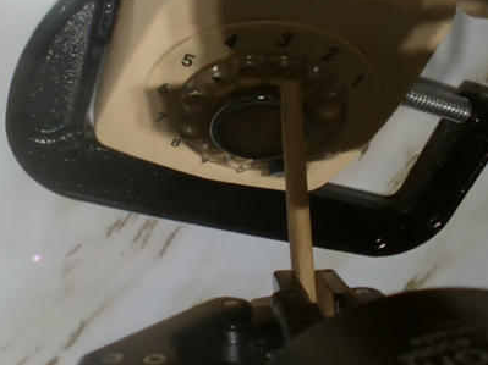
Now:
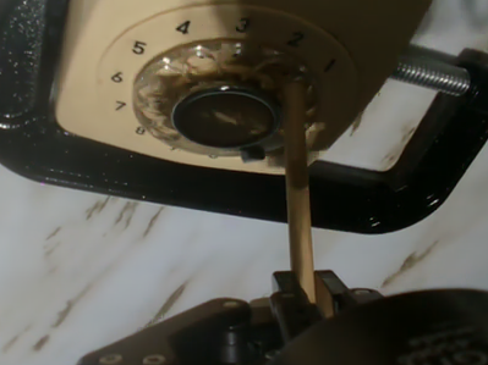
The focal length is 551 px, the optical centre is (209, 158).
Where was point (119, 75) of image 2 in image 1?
[165, 86]
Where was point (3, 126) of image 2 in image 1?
[39, 141]
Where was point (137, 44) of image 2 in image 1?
[186, 57]
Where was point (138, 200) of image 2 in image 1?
[158, 218]
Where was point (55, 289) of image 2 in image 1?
[70, 309]
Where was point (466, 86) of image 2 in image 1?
[467, 113]
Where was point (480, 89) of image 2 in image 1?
[479, 117]
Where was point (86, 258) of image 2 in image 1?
[102, 276]
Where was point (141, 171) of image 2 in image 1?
[163, 189]
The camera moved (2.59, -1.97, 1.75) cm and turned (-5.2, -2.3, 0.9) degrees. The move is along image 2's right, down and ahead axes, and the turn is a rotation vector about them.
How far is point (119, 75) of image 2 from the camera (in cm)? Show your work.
In image 1: (165, 86)
Lens distortion: small
Without the rotation = (165, 86) rotated by (5.2, 2.3, -0.9) degrees = (185, 35)
Shift in x = 185 − 119 = 66 px
Pixels from centre = 185 − 209 = -24 px
Depth = (focal length × move right − pixels from centre × move ahead) ÷ shift = (551 × 2.59 − (-24) × 1.75) ÷ 66 = (1427.09 − (-42)) ÷ 66 = 1469.09 ÷ 66 = 22.3 cm
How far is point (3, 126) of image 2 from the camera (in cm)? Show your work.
In image 1: (39, 141)
Lens distortion: small
Without the rotation = (39, 141) rotated by (5.2, 2.3, -0.9) degrees = (61, 94)
Shift in x = 61 − 3 = 58 px
Pixels from centre = 61 − 209 = -148 px
Depth = (focal length × move right − pixels from centre × move ahead) ÷ shift = (551 × 2.59 − (-148) × 1.75) ÷ 58 = (1427.09 − (-259)) ÷ 58 = 1686.09 ÷ 58 = 29.1 cm
